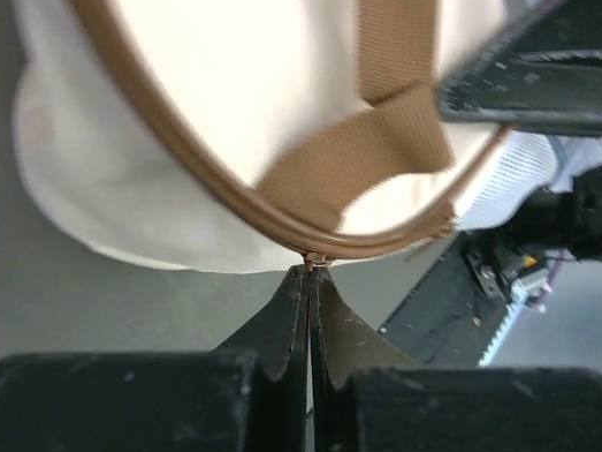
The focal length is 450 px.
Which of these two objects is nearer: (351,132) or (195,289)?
(351,132)

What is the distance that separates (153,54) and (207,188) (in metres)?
0.032

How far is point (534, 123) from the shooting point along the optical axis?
0.167 meters

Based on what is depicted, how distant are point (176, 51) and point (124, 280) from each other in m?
0.188

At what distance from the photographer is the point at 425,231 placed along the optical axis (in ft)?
0.494

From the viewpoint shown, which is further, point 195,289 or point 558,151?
point 558,151

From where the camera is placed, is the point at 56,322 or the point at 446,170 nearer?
the point at 446,170

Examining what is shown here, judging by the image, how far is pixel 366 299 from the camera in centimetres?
37.2

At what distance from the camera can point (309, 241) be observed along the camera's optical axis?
0.121 m

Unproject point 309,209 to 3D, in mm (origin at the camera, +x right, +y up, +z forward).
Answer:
(2, 4, 121)

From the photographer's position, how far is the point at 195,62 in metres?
0.104

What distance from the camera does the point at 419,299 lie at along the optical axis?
1.342 feet

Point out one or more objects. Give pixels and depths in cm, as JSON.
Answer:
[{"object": "bag", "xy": [220, 80], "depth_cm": 10.8}]

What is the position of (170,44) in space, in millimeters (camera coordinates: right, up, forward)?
(-30, 41, 101)

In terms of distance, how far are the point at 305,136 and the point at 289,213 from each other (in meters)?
0.022

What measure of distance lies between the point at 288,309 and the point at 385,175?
0.052 m

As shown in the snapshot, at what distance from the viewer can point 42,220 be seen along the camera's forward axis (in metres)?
0.237

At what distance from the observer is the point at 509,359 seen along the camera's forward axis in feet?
1.598
